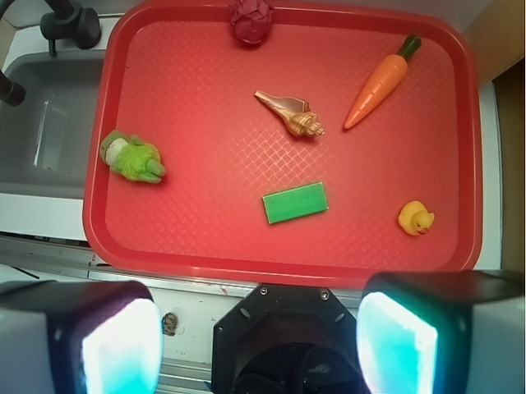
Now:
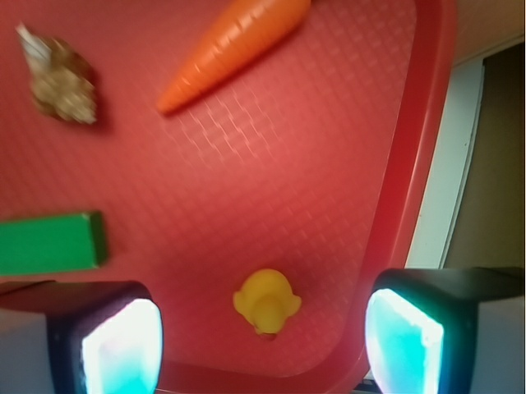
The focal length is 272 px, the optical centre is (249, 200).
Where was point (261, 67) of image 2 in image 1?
[387, 102]
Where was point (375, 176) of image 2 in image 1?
[453, 147]
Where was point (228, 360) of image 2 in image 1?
[397, 263]
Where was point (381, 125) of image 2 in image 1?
[449, 121]
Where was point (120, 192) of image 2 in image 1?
[328, 172]
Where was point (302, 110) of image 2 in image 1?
[410, 119]
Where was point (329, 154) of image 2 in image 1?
[428, 139]
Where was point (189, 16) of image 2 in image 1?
[347, 83]
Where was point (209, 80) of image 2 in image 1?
[367, 111]
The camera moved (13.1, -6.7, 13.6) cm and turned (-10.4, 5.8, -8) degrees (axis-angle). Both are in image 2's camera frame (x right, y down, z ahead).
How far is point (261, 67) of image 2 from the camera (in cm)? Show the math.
Match in image 1: (387, 102)
Lens distortion: small
Without the rotation = (387, 102) rotated by (10.4, -5.8, 8) degrees = (379, 68)
Shift in x = 379 − 261 = 118 px
Pixels from centre = 379 − 249 = 130 px
Depth = (focal length × move right − pixels from centre × move ahead) ÷ shift = (272 × 13.1 − 130 × 13.6) ÷ 118 = (3563.2 − 1768) ÷ 118 = 1795.2 ÷ 118 = 15.2 cm
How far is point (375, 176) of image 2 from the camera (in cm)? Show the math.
Match in image 1: (453, 147)
Lens distortion: too large to triangulate
Estimated depth ≈ 15.8 cm
